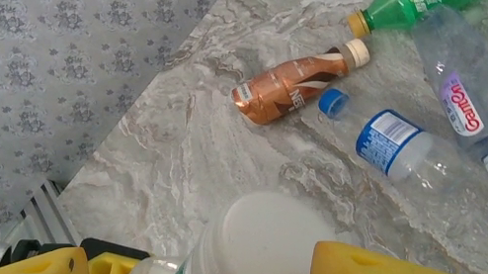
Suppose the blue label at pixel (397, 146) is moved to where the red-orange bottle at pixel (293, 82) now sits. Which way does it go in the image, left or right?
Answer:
Left.
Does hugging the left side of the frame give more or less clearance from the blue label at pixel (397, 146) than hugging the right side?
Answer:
More.
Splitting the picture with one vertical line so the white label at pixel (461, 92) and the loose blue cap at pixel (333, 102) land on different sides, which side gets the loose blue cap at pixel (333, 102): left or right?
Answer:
Left.
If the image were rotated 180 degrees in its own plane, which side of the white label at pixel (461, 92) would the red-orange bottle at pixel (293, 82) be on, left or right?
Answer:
Right.
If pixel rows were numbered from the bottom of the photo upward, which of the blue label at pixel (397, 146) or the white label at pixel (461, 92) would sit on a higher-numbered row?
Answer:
The white label.
